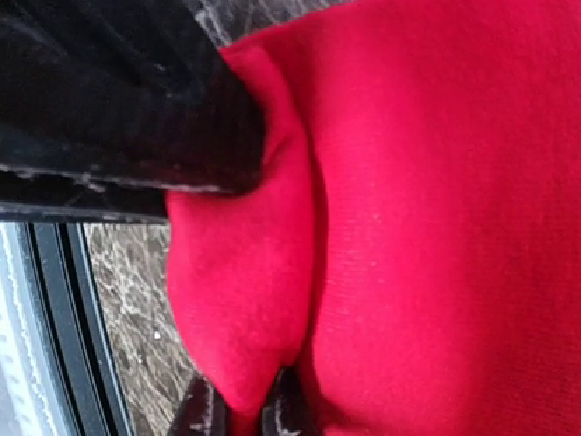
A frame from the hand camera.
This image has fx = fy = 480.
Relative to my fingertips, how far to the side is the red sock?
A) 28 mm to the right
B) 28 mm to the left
A) 28 mm to the right
